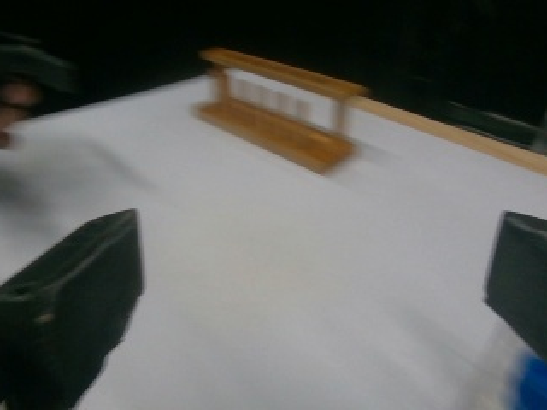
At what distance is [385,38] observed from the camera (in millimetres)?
1529

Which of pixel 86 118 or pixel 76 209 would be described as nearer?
pixel 76 209

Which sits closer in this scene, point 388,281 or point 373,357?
point 373,357

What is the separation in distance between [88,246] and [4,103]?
0.365 m

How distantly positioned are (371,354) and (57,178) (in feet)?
1.217

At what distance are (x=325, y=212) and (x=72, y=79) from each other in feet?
0.853

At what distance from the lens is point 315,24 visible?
162.2 cm

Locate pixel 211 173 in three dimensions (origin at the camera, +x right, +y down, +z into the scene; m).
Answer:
(-0.070, -0.036, 0.421)

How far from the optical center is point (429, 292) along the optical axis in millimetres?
283

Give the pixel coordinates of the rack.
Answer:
(282, 110)

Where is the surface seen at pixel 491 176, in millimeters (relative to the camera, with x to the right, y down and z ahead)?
(249, -32, 420)

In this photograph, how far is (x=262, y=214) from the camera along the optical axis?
362mm

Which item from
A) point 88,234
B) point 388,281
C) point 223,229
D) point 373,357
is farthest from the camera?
point 223,229

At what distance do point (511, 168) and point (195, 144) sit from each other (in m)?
0.387

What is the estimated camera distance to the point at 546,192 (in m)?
0.395

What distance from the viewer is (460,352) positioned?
0.797ft

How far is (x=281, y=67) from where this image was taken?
1.507ft

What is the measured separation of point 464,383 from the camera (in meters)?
0.226

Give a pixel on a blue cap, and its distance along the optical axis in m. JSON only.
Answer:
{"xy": [542, 385], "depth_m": 0.159}
